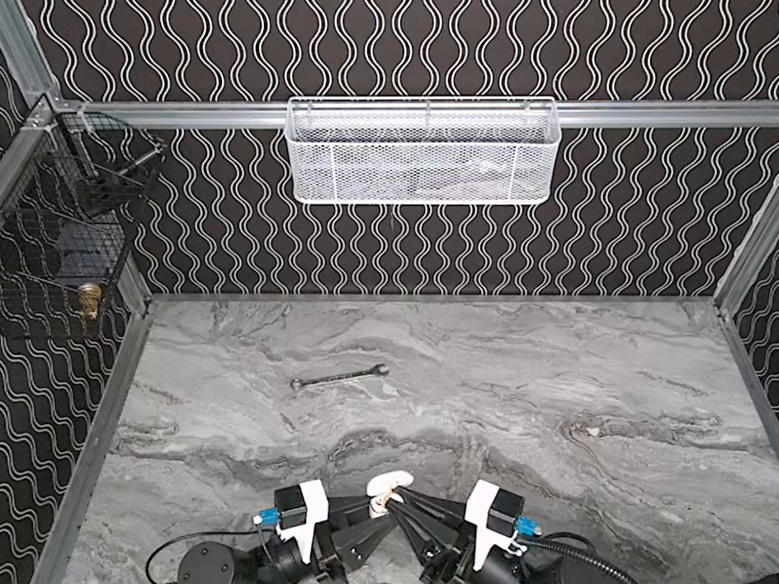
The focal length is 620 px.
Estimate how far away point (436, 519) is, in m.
0.61
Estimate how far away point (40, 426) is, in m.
0.94
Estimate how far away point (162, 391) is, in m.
1.09
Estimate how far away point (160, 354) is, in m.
1.14
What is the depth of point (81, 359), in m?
1.06
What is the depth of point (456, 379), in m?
1.11
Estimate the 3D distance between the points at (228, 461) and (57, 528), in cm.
28.9
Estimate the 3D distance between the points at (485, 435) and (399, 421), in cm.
14.7
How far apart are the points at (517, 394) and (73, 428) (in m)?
0.76
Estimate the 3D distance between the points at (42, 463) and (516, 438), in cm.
75.4
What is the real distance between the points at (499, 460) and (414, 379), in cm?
21.8
